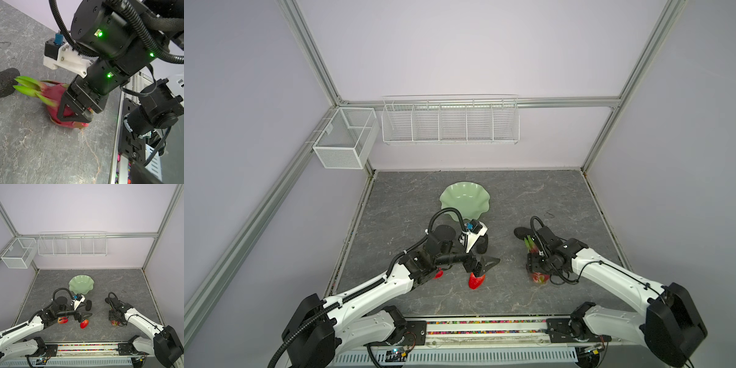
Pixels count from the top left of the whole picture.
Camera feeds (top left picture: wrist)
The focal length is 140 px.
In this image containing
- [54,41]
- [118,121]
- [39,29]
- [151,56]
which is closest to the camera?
[151,56]

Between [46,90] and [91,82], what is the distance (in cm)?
10.4

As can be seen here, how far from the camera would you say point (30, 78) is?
11.32 inches

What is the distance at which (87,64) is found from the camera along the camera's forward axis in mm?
271

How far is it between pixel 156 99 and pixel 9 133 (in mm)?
326

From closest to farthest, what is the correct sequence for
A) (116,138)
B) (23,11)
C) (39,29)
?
(116,138)
(39,29)
(23,11)

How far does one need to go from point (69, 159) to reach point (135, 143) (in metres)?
0.193

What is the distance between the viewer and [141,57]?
20.4 cm

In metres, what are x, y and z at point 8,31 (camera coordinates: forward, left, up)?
(0.452, 0.288, 0.200)

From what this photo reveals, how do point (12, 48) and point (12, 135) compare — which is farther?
point (12, 48)

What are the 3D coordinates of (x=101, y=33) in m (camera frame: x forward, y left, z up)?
(0.158, -0.008, 0.057)

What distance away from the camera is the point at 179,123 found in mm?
594

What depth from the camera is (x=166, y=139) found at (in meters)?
0.506

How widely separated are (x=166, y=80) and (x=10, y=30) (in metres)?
0.484

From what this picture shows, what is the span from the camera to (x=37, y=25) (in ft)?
1.835

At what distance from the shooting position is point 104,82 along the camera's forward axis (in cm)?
24.2

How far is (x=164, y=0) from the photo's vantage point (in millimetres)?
189

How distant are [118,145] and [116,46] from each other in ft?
0.931

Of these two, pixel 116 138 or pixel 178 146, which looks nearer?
pixel 116 138

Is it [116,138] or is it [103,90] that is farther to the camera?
[116,138]

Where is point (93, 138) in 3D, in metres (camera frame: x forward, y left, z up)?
(0.372, -0.001, -0.107)

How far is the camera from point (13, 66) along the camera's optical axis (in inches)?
14.70

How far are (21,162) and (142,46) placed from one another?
263 mm
